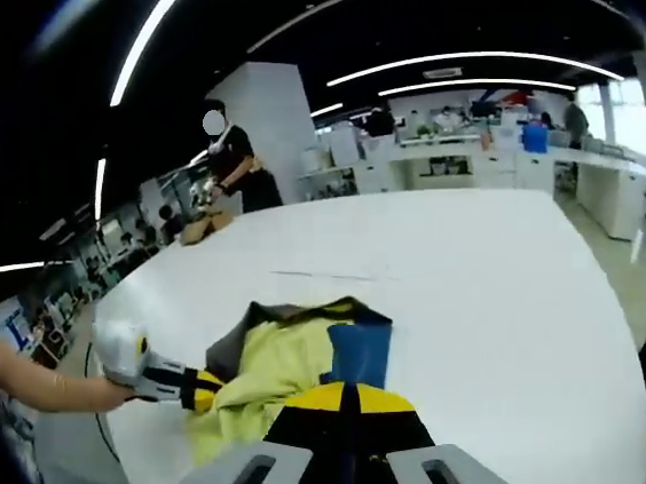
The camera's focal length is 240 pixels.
Given the garment at pixel (x=275, y=366) and pixel (x=549, y=221), the farther one from the lens is pixel (x=549, y=221).
The depth of pixel (x=346, y=200) is 1.03 m.
Measured point to point, the broad table at pixel (x=481, y=298) and pixel (x=471, y=419) are 0.19 m apart.
The estimated depth of the broad table at pixel (x=481, y=298) from the camera is 0.29 m.
